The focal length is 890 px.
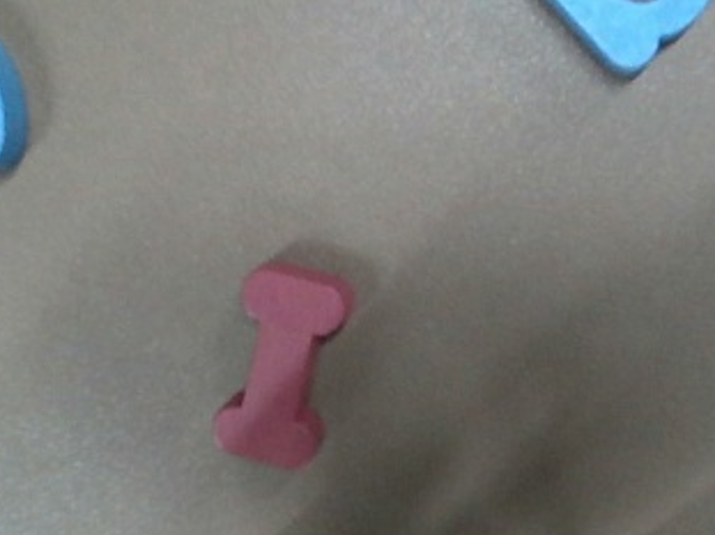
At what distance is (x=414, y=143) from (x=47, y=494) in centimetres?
9.0

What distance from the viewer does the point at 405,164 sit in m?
0.144

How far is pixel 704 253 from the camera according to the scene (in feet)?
0.453

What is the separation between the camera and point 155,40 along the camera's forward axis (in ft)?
0.485

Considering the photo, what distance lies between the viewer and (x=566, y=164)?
0.140m

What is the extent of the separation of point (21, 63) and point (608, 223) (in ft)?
0.321

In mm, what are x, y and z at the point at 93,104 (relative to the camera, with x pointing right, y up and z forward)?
(-42, 26, 151)

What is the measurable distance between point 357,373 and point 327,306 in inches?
0.60

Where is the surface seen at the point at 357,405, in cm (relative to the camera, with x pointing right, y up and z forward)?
(0.0, -2.4, 15.1)

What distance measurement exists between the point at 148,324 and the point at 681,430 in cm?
9.2

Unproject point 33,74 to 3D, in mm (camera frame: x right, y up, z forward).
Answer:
(-52, 31, 152)

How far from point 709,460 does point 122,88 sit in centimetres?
11.4

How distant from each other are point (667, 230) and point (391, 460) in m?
0.060

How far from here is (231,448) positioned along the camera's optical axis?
148 millimetres

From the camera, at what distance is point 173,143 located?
0.491 feet

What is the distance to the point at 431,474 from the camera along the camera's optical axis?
0.494 feet

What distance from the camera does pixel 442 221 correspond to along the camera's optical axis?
5.68 inches

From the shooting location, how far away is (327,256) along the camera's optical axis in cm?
14.8
